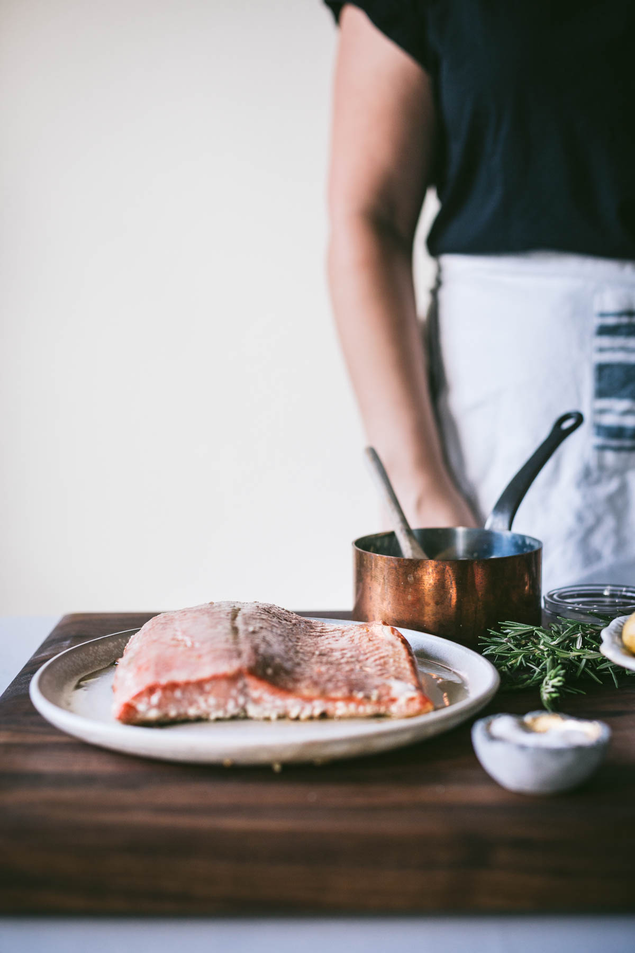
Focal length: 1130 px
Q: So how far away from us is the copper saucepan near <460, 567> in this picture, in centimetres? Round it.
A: approx. 76cm
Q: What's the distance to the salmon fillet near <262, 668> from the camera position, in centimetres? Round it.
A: approx. 66cm
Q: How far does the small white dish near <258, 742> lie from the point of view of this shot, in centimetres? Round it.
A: approx. 61cm
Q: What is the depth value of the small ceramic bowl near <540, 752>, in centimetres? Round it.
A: approx. 59cm
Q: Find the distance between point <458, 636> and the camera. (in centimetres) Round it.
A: approx. 78cm
